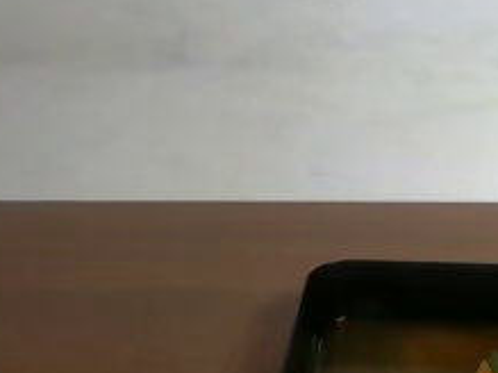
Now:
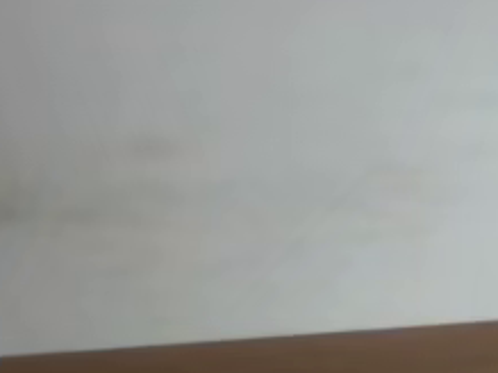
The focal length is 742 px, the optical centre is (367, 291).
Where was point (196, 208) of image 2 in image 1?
[366, 59]
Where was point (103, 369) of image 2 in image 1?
[265, 220]
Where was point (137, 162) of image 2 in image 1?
[309, 7]
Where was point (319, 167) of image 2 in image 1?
out of view
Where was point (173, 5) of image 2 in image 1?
out of view
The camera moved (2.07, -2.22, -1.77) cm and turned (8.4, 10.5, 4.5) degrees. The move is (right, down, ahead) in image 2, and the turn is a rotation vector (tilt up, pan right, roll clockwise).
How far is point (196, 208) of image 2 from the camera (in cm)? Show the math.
Match in image 1: (366, 59)
Lens distortion: small
Without the rotation = (366, 59) rotated by (-8.4, -10.5, -4.5) degrees = (217, 177)
Parallax in y = 177 − 208 = -31 px
Pixels from centre = 177 − 291 = -114 px
Depth = (focal length × move down − pixels from centre × move ahead) ÷ parallax = (742 × (-2.22) − (-114) × (-1.77)) ÷ (-31) = (-1647.24 − 201.78) ÷ (-31) = -1849.02 ÷ (-31) = 59.6 cm
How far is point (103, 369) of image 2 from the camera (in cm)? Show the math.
Match in image 1: (265, 220)
Lens distortion: small
Without the rotation = (265, 220) rotated by (-8.4, -10.5, -4.5) degrees = (120, 343)
Parallax in y = 343 − 369 = -26 px
Pixels from centre = 343 − 291 = 52 px
Depth = (focal length × move down − pixels from centre × move ahead) ÷ parallax = (742 × (-2.22) − 52 × (-1.77)) ÷ (-26) = (-1647.24 − (-92.04)) ÷ (-26) = -1555.2 ÷ (-26) = 59.8 cm
